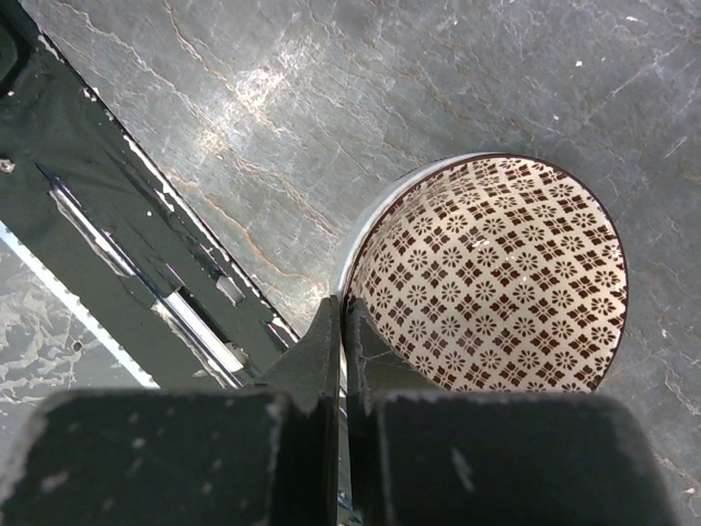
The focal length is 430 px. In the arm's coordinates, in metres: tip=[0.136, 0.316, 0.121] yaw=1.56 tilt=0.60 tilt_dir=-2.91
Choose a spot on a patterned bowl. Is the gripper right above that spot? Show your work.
Patterned bowl: pixel (485, 269)
Going straight down, the gripper lands at: (376, 237)
Gap right in the picture: about 0.054 m
Gap up in the picture: about 0.002 m
Picture right, in the arm's axes = (cos(yaw), sin(yaw)) = (cos(1.56), sin(1.56)) = (0.011, 1.000)
Picture up, in the arm's axes = (-sin(yaw), cos(yaw)) = (-1.000, 0.011)
Move = gap right * picture right + gap up * picture up = 0.054 * (0.011, 1.000) + 0.002 * (-1.000, 0.011) = (-0.001, 0.054) m
New position = tip + move = (0.136, 0.316) + (-0.001, 0.054) = (0.135, 0.370) m
Distance to move = sqrt((-0.001)^2 + 0.054^2) = 0.054 m
Lined up (within 0.02 m)? 0.054 >= 0.02, so no
